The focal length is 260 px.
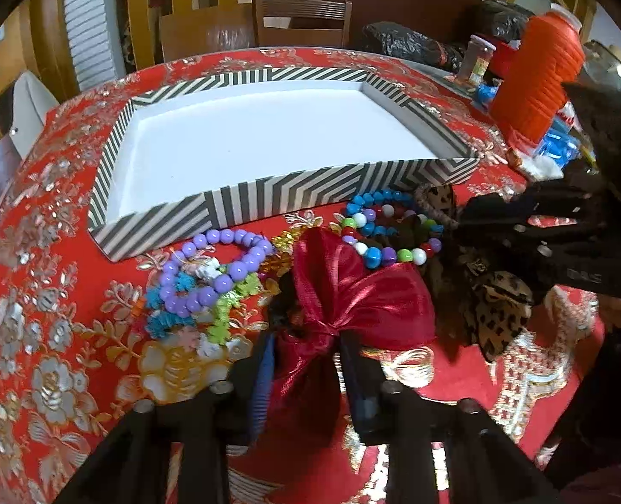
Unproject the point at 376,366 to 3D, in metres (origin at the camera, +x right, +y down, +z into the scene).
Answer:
(0.024, 0.041, 0.087)

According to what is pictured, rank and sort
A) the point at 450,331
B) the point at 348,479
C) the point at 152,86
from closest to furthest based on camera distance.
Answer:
the point at 348,479 < the point at 450,331 < the point at 152,86

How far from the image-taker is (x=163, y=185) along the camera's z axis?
0.186 metres

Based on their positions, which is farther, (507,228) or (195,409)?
(507,228)

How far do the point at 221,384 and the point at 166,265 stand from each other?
9.1 centimetres

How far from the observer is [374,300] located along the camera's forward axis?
120mm

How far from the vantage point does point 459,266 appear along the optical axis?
0.150 metres

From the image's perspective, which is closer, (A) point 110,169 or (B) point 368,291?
(B) point 368,291

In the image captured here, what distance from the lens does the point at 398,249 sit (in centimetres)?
14.6

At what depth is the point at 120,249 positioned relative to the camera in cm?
13.5

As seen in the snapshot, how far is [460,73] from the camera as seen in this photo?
1.622ft

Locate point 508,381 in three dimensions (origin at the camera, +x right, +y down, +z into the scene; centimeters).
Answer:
(13.8, 8.7, 12.7)

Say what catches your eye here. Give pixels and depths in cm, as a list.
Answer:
- red bow (351,291): 11.9 cm

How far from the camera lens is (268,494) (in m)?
0.084

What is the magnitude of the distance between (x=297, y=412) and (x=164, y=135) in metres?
0.279

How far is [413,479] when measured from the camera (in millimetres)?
37

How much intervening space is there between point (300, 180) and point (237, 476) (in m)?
0.168

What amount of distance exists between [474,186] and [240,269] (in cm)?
25.9
